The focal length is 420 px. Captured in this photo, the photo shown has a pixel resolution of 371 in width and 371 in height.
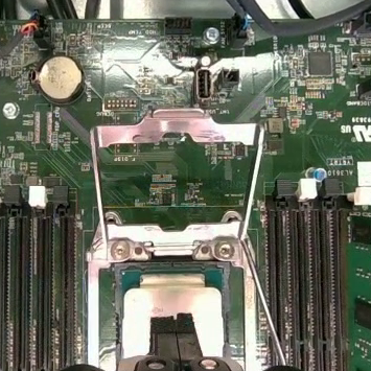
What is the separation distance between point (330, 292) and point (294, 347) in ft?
0.10

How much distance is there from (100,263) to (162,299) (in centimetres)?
3.1

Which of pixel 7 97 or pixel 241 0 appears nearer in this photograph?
pixel 241 0

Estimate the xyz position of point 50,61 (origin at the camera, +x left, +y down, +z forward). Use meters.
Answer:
(0.061, -0.057, 0.182)

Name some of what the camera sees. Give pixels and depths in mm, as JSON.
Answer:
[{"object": "cpu cover", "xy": [172, 130], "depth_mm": 149}]

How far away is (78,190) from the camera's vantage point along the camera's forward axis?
18.8 centimetres

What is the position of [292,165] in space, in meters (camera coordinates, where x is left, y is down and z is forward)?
(-0.050, -0.009, 0.198)

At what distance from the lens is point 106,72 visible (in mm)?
191

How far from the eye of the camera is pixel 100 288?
18.6cm

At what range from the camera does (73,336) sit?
7.25 inches

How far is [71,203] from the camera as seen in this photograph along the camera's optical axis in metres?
0.19

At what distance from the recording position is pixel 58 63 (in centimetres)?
18.3

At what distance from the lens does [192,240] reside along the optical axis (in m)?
0.19

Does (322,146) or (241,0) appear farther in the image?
(322,146)

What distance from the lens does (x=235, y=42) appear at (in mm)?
190

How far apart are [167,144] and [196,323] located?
3.12 inches

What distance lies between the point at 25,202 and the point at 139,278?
0.06m
